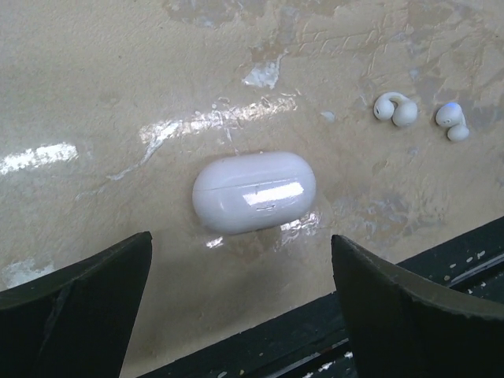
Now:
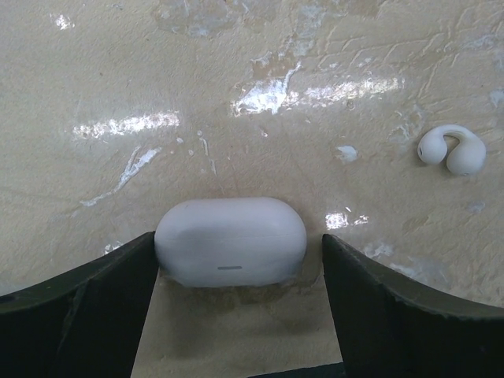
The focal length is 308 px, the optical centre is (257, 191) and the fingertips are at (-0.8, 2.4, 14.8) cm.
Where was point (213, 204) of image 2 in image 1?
[243, 158]
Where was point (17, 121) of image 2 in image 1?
[33, 102]
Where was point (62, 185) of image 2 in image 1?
[87, 162]
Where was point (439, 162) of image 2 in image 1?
[389, 119]
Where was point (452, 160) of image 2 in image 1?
[396, 117]
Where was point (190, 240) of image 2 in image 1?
[231, 188]
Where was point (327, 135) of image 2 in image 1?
[312, 103]
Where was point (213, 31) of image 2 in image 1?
[217, 23]
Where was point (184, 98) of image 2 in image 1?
[198, 77]
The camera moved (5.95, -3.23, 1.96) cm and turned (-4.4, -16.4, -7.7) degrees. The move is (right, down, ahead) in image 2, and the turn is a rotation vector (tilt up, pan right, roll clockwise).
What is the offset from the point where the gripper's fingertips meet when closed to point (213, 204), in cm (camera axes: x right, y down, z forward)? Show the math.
Match in image 1: (243, 158)
Lens distortion: small
Corrected for the turn = (243, 158) rotated by (4.4, 16.4, 7.7) degrees = (339, 137)
Shift in x = 339 - 213 = 126 px
Pixels from centre = 339 - 257 = 82 px
Depth = (focal length * move right - pixels from centre * move ahead) / shift = (308 * 5.95 - 82 * 1.96) / 126 = (1832.6 - 160.72) / 126 = 1671.88 / 126 = 13.3 cm
Right of the camera = (x - centre x) * depth / focal length = (213 - 257) * 13.3 / 308 = -1.9 cm
Down from the camera = (y - centre y) * depth / focal length = (204 - 191) * 13.3 / 308 = 0.6 cm
Offset = (right, down, depth) - fingertips = (-1.9, 0.6, 13.3) - (-0.8, 2.4, 14.8) = (-1.1, -1.8, -1.5) cm
Between the fingers? no
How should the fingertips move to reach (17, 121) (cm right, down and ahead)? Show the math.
Match in image 1: (33, 102)
Lens distortion: small
Corrected for the turn = (33, 102) rotated by (4.4, 16.4, 7.7) degrees = (156, 69)
Shift in x = 156 - 17 = 139 px
Pixels from centre = 156 - 257 = -101 px
Depth = (focal length * move right - pixels from centre * move ahead) / shift = (308 * 5.95 - (-101) * 1.96) / 139 = (1832.6 - (-197.96)) / 139 = 2030.56 / 139 = 14.6 cm
Right of the camera = (x - centre x) * depth / focal length = (17 - 257) * 14.6 / 308 = -11.4 cm
Down from the camera = (y - centre y) * depth / focal length = (121 - 191) * 14.6 / 308 = -3.3 cm
Offset = (right, down, depth) - fingertips = (-11.4, -3.3, 14.6) - (-0.8, 2.4, 14.8) = (-10.6, -5.7, -0.2) cm
Between the fingers? no
